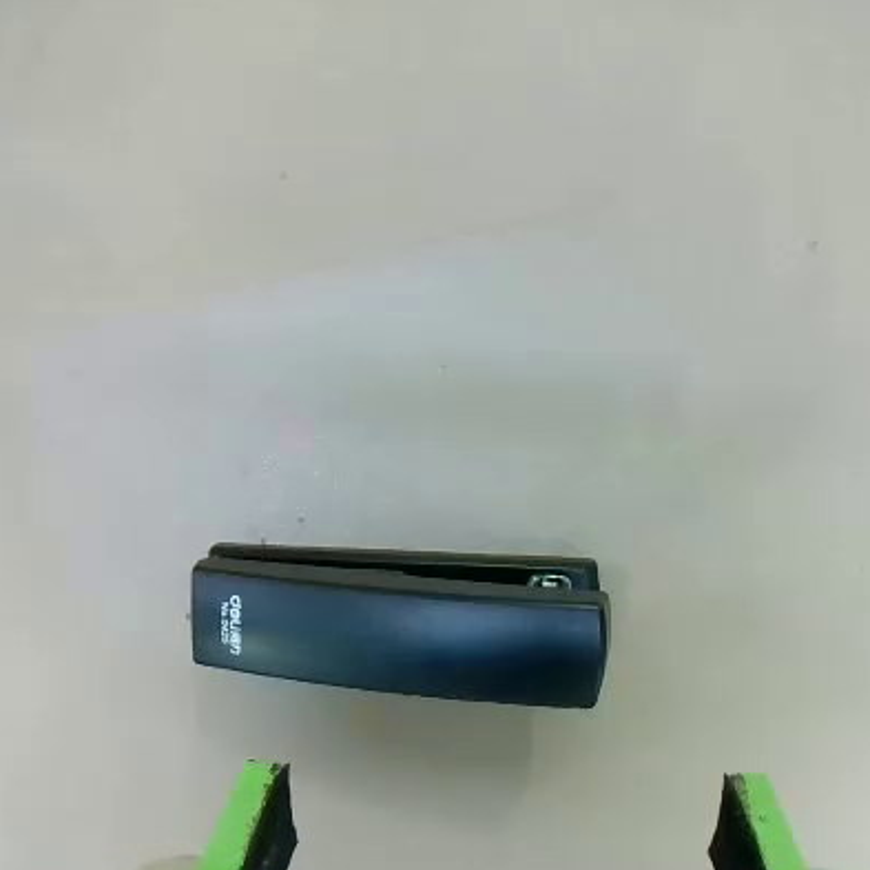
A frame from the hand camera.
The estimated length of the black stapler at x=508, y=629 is 99 mm.
